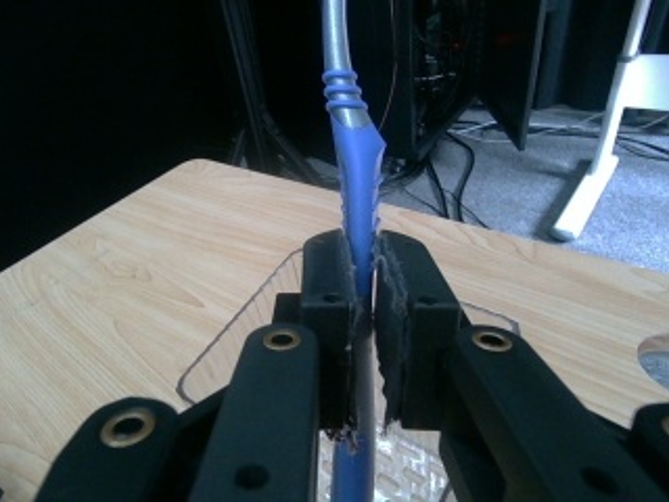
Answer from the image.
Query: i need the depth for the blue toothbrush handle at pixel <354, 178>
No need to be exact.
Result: 97 mm
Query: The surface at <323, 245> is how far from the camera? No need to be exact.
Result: 96 mm
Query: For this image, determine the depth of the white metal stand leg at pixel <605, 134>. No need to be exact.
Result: 1392 mm
